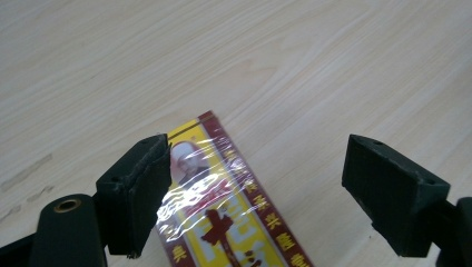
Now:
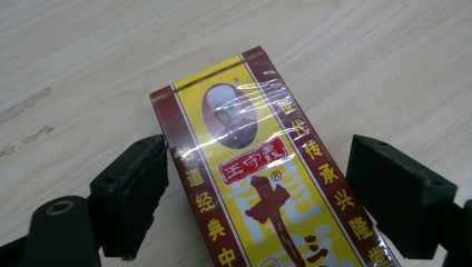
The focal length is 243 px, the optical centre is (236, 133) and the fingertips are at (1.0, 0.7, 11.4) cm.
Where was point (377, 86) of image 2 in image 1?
[308, 129]
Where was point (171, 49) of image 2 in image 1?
[149, 115]
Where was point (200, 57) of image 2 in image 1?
[171, 119]
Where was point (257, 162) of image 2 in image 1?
[209, 199]
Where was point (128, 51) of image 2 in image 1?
[115, 119]
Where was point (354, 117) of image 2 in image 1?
[290, 156]
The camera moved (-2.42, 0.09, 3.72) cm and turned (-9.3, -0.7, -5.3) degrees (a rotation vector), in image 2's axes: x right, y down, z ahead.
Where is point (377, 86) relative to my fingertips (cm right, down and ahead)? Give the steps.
Same point in image 1: (308, 129)
Lens distortion: small
Without the rotation = (308, 129) rotated by (9.3, 0.7, 5.3) degrees = (314, 96)
Shift in x = 314 - 377 = -63 px
Pixels from centre = 314 - 236 = 78 px
Depth = (focal length * move right - pixels from centre * move ahead) / shift = (243 * (-2.42) - 78 * 3.72) / (-63) = (-588.06 - 290.16) / (-63) = -878.22 / (-63) = 13.9 cm
Right of the camera ≈ 8.2 cm
Down from the camera ≈ -2.8 cm
Offset = (right, down, depth) - fingertips = (8.2, -2.8, 13.9) - (1.0, 0.7, 11.4) = (7.2, -3.5, 2.5) cm
Would closing now pinch that exact spot? no
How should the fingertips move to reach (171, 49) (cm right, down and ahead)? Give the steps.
Same point in image 1: (149, 115)
Lens distortion: small
Without the rotation = (149, 115) rotated by (9.3, 0.7, 5.3) degrees = (154, 67)
Shift in y = 67 - 49 = 18 px
Pixels from centre = 67 - 133 = -66 px
Depth = (focal length * move down - pixels from centre * move ahead) / shift = (243 * 0.09 - (-66) * 3.72) / 18 = (21.87 - (-245.52)) / 18 = 267.39 / 18 = 14.9 cm
Right of the camera = (x - centre x) * depth / focal length = (171 - 236) * 14.9 / 243 = -4.0 cm
Down from the camera = (y - centre y) * depth / focal length = (49 - 133) * 14.9 / 243 = -5.2 cm
Offset = (right, down, depth) - fingertips = (-4.0, -5.2, 14.9) - (1.0, 0.7, 11.4) = (-5.0, -5.9, 3.5) cm
Would closing now pinch that exact spot? no
